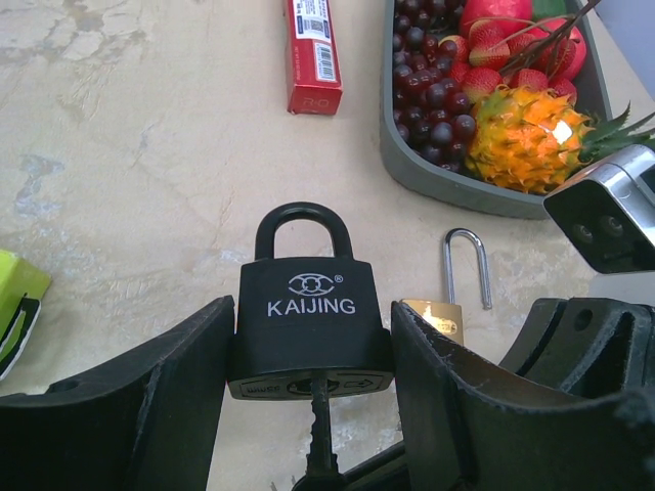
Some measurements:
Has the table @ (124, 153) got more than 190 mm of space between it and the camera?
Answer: Yes.
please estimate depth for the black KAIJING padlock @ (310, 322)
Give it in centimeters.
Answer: Approx. 13.7 cm.
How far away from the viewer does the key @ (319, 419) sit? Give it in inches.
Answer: Approx. 5.1 in.
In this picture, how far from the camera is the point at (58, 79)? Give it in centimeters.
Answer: Approx. 35.9 cm.
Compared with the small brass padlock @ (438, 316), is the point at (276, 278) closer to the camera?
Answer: Yes.
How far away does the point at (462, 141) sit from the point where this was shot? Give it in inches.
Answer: Approx. 14.2 in.
